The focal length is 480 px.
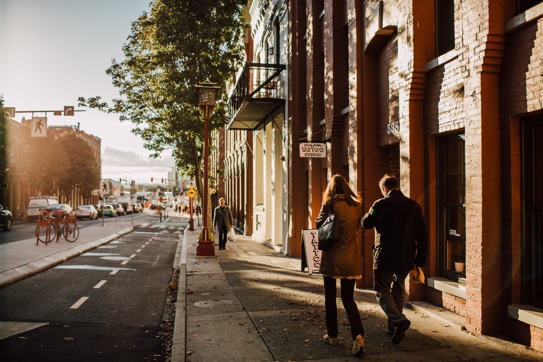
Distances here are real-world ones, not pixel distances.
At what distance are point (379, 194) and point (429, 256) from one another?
2486mm

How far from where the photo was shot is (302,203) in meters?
15.4

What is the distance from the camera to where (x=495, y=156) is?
5793mm

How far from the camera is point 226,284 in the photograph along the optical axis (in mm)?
10109

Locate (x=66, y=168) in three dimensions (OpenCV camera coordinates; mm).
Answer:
(-24174, -1515, 56625)

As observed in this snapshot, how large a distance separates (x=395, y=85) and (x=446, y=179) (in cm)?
209

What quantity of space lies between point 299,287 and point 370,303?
1.87m

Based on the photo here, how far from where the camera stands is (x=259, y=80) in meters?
19.8

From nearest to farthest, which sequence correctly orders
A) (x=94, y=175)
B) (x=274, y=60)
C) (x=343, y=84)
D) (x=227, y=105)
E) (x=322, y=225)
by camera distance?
(x=322, y=225) < (x=343, y=84) < (x=274, y=60) < (x=227, y=105) < (x=94, y=175)

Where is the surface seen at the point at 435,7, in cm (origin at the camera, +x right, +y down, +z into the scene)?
(263, -279, 771)

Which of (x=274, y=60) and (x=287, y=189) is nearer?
(x=287, y=189)

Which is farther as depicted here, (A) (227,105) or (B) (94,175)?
(B) (94,175)

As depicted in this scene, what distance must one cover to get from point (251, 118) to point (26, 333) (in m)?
15.0

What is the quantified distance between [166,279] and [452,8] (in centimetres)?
860

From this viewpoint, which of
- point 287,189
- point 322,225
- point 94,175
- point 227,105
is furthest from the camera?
point 94,175

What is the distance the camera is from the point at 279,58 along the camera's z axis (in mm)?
18297

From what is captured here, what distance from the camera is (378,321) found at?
22.0 ft

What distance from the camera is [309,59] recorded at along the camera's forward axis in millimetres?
14328

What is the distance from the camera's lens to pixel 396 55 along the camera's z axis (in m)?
8.67

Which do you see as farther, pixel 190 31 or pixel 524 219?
pixel 190 31

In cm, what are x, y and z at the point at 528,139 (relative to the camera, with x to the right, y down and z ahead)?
(300, -49, 560)

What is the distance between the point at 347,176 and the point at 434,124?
468 centimetres

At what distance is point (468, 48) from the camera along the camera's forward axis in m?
6.17
